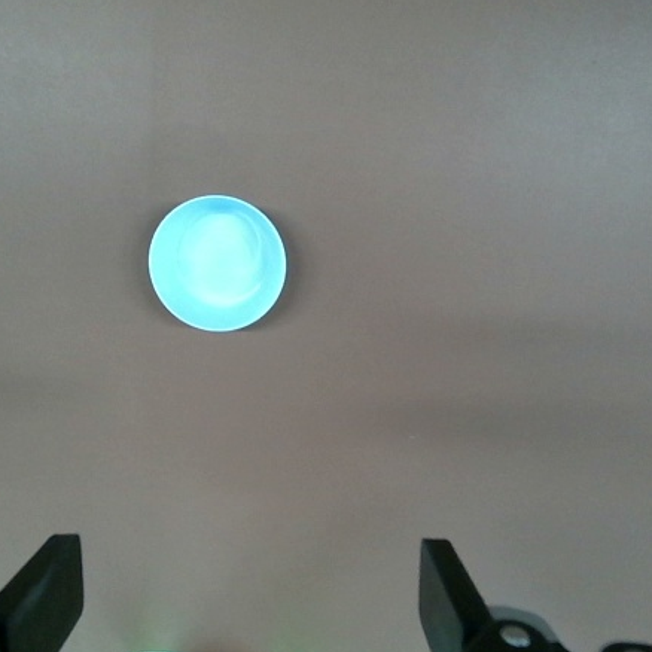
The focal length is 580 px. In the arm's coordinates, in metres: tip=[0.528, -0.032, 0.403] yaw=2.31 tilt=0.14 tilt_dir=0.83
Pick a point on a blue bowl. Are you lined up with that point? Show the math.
Blue bowl: pixel (216, 256)
Going straight down, the gripper lands at: (271, 304)
Gap right in the picture ≈ -0.051 m
Gap up in the picture ≈ 0.039 m
Picture right, in the arm's axes = (cos(yaw), sin(yaw)) = (cos(2.31), sin(2.31)) = (-0.674, 0.739)
Picture up, in the arm's axes = (-sin(yaw), cos(yaw)) = (-0.739, -0.674)
Move = gap right × picture right + gap up × picture up = -0.051 × (-0.674, 0.739) + 0.039 × (-0.739, -0.674) = (0.006, -0.064) m
New position = tip + move = (0.528, -0.032) + (0.006, -0.064) = (0.534, -0.096) m
Length of the move = √(0.006² + (-0.064)²) = 0.064 m
Lined up (within 0.02 m)? 0.064 ≥ 0.02, so no
